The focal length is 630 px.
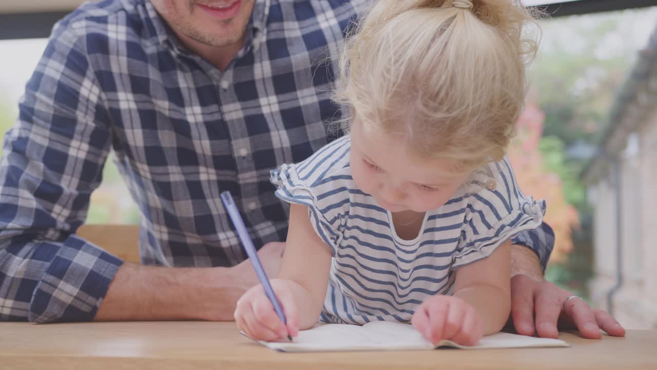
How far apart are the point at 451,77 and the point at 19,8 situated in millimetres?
2186

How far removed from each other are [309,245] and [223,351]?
377 mm

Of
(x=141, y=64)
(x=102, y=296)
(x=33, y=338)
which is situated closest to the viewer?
(x=33, y=338)

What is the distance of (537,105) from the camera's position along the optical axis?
4.29 m

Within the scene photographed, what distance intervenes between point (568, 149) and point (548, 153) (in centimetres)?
20

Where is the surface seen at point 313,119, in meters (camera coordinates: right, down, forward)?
(-0.04, -0.16, 1.58)

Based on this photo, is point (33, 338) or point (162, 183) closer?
point (33, 338)

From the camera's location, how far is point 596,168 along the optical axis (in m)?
5.27

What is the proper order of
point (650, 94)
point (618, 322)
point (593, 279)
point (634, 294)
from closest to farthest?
point (618, 322), point (650, 94), point (634, 294), point (593, 279)

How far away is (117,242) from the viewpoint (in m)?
1.93

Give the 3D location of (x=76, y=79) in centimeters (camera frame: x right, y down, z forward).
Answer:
(-61, -25, 152)

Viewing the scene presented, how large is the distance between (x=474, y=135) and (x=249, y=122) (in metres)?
0.83

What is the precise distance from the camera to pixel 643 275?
186 inches

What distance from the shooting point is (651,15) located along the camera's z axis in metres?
3.78

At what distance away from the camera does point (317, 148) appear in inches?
62.7

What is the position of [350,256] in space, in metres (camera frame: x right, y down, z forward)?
(0.04, 0.13, 1.16)

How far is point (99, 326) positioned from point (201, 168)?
59 centimetres

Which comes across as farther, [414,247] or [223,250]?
[223,250]

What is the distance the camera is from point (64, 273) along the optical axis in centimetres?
128

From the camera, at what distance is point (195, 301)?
1.27 m

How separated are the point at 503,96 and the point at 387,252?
1.22 ft

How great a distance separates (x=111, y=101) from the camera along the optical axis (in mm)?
1550

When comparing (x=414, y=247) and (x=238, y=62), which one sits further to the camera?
(x=238, y=62)
